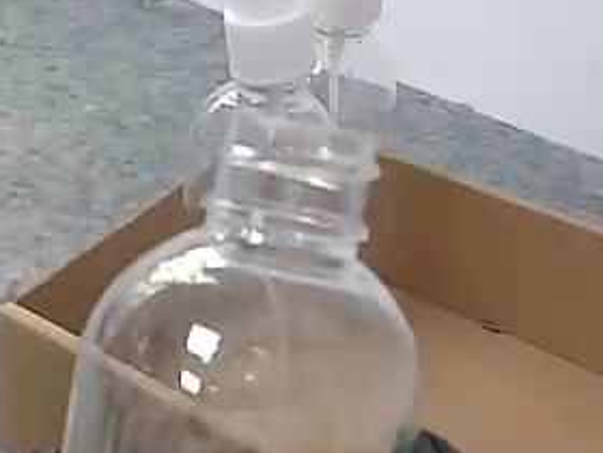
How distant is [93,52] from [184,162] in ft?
0.39

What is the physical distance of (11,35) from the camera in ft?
1.68

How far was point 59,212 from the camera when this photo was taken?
38.4 cm

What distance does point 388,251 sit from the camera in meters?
0.36

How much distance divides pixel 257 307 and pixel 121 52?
418 mm

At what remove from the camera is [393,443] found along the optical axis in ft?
0.41

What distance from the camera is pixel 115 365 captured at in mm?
117

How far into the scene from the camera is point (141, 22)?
0.55 m

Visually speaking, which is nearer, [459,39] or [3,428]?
[3,428]

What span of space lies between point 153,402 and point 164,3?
1.613 feet

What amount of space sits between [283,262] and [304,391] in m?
0.02

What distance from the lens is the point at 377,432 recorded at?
0.12 m

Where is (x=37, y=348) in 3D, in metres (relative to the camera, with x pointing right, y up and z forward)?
(-0.068, -0.031, 0.246)

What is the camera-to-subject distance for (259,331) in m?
0.12

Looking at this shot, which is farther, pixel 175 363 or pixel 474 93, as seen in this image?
pixel 474 93

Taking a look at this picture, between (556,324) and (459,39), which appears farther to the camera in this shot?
(459,39)

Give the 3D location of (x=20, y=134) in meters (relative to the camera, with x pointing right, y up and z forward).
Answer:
(-0.125, 0.041, 0.429)

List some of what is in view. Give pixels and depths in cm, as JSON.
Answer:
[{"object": "cardboard box", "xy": [530, 268], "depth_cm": 33.7}, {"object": "uncapped bottle", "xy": [242, 331], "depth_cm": 11.7}]
